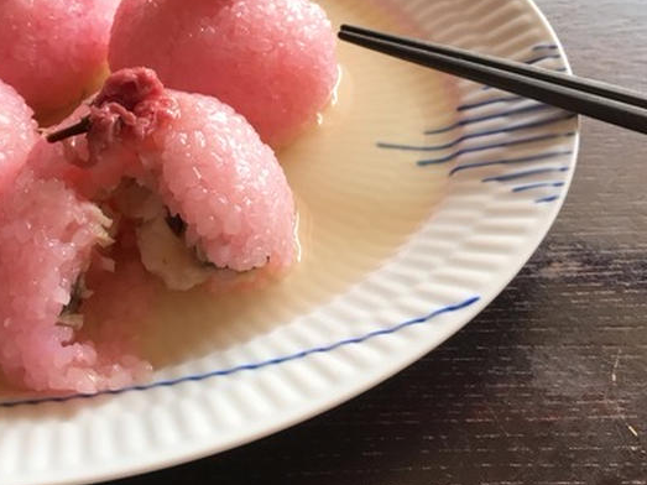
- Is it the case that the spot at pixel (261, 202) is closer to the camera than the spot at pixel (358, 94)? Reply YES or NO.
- YES
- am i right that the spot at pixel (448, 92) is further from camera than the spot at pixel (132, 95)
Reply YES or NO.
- YES
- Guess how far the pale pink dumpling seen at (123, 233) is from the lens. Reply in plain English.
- Measured from the camera, the pale pink dumpling seen at (123, 233) is 31.1 cm away.
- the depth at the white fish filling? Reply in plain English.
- Relative to the camera, the white fish filling sits at a depth of 30.3 cm.
